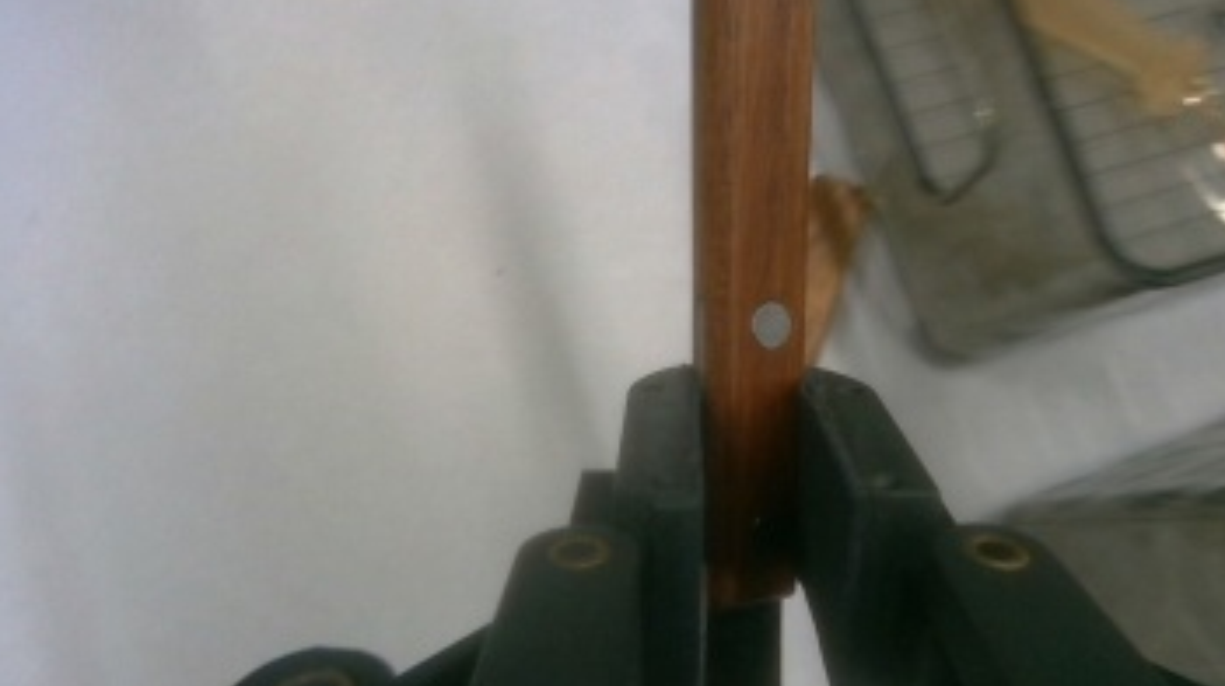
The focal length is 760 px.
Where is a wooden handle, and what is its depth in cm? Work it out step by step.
Location: (764, 208)
Edge pixels: (698, 283), (803, 283)
Apparent size = 803 - 698 = 105 px
True size: about 1.2 cm
Depth = focal length * true size / apparent size = 760 * 1.2 / 105 = 8.7 cm
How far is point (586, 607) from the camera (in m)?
0.061
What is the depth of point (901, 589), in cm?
7.2
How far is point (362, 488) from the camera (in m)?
0.178
